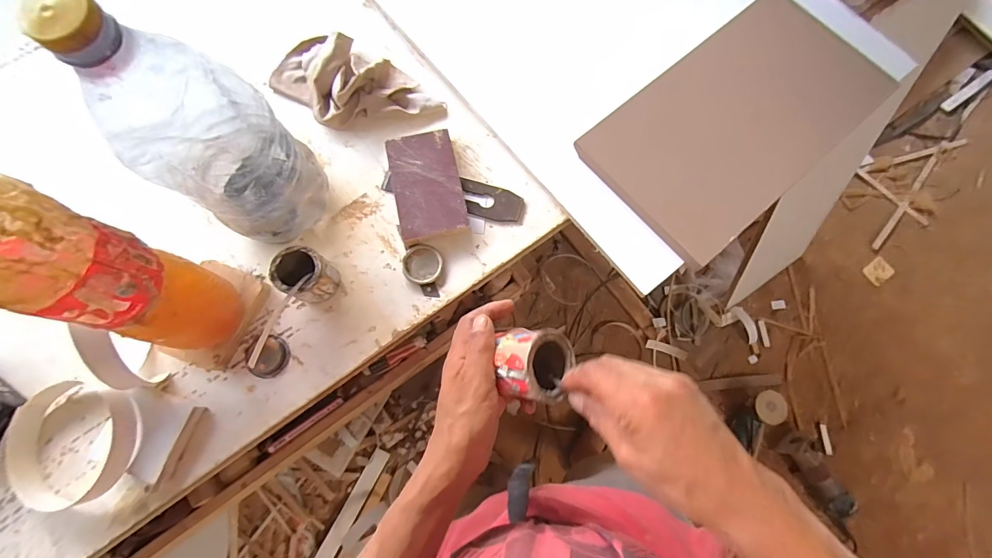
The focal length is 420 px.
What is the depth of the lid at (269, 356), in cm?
46.8
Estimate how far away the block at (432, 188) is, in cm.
51.2
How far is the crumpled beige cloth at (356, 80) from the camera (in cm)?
53.6
